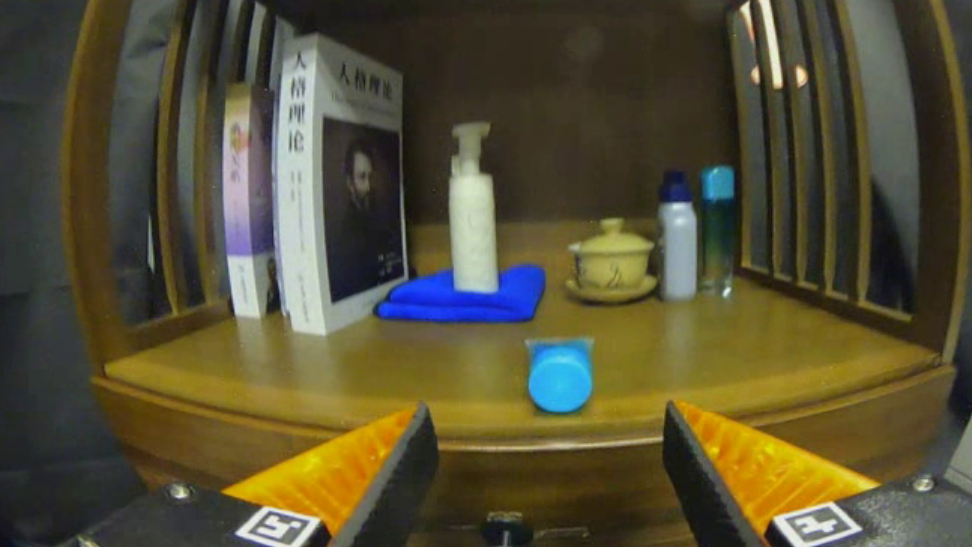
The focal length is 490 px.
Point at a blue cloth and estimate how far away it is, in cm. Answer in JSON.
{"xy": [422, 301], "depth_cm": 45.9}
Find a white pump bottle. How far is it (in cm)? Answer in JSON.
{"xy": [469, 185], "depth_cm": 51.0}
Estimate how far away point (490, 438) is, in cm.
21.7
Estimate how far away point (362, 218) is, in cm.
47.8
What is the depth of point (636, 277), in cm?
49.4
